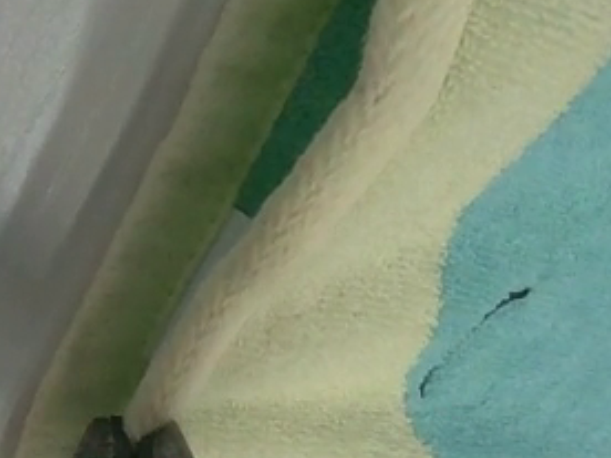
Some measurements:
the towel at (545, 295) depth value: 0.211 meters
point (361, 399) or point (138, 56) in front: point (138, 56)
distance between point (439, 217) and the towel at (545, 295): 0.047 meters
